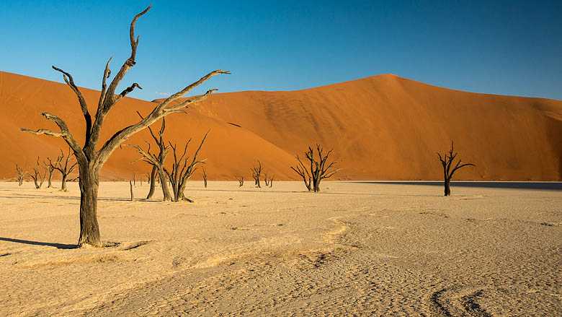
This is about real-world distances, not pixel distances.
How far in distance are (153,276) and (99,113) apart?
2893mm

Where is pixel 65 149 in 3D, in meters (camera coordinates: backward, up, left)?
(-62.19, 1.28, 31.85)

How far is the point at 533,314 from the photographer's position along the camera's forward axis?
10.7 feet

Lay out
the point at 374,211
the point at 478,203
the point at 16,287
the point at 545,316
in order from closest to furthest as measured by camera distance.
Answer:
the point at 545,316, the point at 16,287, the point at 374,211, the point at 478,203

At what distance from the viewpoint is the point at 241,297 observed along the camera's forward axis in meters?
3.76

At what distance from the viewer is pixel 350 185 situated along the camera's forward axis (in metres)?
43.0

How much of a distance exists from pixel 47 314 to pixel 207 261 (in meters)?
2.18

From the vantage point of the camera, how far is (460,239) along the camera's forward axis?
22.8 ft

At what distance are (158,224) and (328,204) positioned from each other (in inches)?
283

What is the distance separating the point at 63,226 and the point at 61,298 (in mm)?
5804

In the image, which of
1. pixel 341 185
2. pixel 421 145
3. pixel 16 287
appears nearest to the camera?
pixel 16 287

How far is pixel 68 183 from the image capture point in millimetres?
46062

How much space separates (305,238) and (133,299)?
3707 millimetres

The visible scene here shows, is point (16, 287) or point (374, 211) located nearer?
point (16, 287)

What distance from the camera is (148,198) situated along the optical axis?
59.1 ft

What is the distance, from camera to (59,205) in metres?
14.6

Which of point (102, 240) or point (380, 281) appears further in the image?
point (102, 240)

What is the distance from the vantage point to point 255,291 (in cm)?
398

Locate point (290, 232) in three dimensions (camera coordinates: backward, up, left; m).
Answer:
(-7.82, -1.37, -0.17)

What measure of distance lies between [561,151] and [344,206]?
74.1 m

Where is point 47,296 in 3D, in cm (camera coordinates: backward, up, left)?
(-382, -125, 213)

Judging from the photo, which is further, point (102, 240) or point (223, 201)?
point (223, 201)

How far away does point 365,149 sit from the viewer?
77.0 metres
